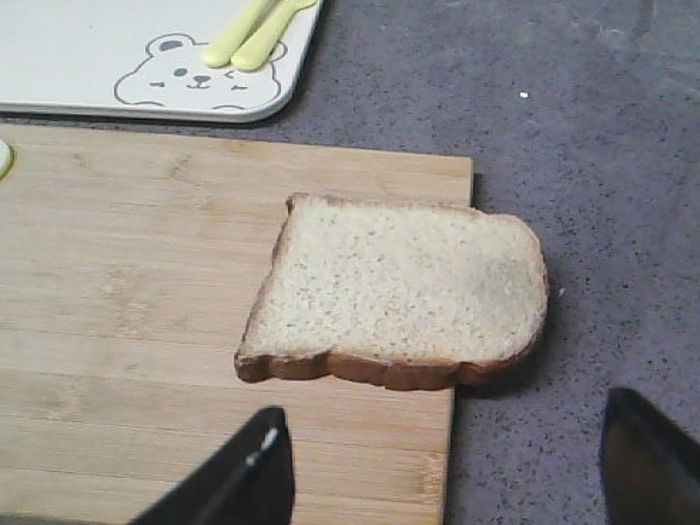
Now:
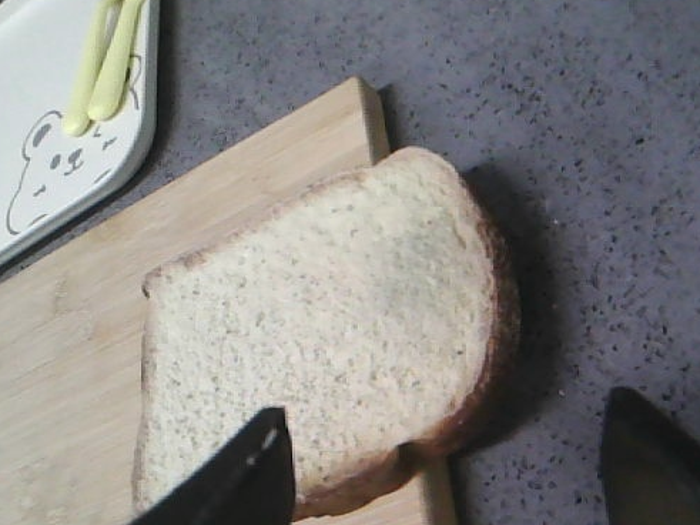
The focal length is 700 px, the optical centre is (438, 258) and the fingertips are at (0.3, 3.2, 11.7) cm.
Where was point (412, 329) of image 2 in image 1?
[487, 309]
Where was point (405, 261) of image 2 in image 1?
[492, 273]
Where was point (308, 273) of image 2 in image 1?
[423, 249]
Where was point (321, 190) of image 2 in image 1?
[447, 209]
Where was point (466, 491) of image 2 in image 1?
[461, 416]
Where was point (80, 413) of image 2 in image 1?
[183, 251]
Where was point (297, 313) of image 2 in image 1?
[409, 267]
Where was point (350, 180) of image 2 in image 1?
[467, 213]
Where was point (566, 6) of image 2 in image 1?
[607, 195]
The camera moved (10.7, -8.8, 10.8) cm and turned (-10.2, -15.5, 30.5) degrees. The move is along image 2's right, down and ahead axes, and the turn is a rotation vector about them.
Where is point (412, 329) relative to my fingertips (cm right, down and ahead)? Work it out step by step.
In image 1: (487, 309)
Lens distortion: small
Without the rotation = (487, 309) rotated by (10.2, 15.5, -30.5) degrees = (665, 102)
Parallax in x = 665 − 412 = 253 px
Pixels from centre = 665 − 438 = 227 px
Depth = (focal length × move right − pixels from centre × move ahead) ÷ parallax = (700 × 10.7 − 227 × 10.8) ÷ 253 = (7490 − 2451.6) ÷ 253 = 5038.4 ÷ 253 = 19.9 cm
Right of the camera = (x − centre x) × depth ÷ focal length = (412 − 438) × 19.9 ÷ 700 = -0.7 cm
Down from the camera = (y − centre y) × depth ÷ focal length = (329 − 258) × 19.9 ÷ 700 = 2.0 cm
From the fingertips = (right, down, depth) − fingertips = (-0.7, 2.0, 19.9) − (0.3, 3.2, 11.7) = (-1.0, -1.2, 8.2) cm
Between the fingers? no
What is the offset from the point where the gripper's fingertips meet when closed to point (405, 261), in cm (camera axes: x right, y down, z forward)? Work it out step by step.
In image 1: (492, 273)
Lens distortion: small
Without the rotation = (492, 273) rotated by (10.2, 15.5, -30.5) degrees = (651, 66)
Parallax in x = 651 − 405 = 246 px
Pixels from centre = 651 − 438 = 213 px
Depth = (focal length × move right − pixels from centre × move ahead) ÷ parallax = (700 × 10.7 − 213 × 10.8) ÷ 246 = (7490 − 2300.4) ÷ 246 = 5189.6 ÷ 246 = 21.1 cm
Right of the camera = (x − centre x) × depth ÷ focal length = (405 − 438) × 21.1 ÷ 700 = -1.0 cm
Down from the camera = (y − centre y) × depth ÷ focal length = (261 − 258) × 21.1 ÷ 700 = 0.1 cm
From the fingertips = (right, down, depth) − fingertips = (-1.0, 0.1, 21.1) − (0.3, 3.2, 11.7) = (-1.3, -3.1, 9.4) cm
Between the fingers? no
